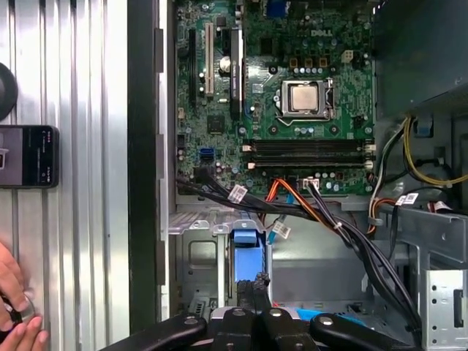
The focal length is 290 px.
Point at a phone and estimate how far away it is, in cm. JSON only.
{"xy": [29, 155], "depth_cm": 35.9}
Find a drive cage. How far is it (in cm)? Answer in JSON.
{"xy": [198, 256], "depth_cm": 37.1}
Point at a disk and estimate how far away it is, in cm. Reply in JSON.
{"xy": [245, 238], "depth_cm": 21.2}
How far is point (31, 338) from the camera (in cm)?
35.6
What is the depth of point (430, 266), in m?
0.259
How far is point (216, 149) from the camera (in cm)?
35.6
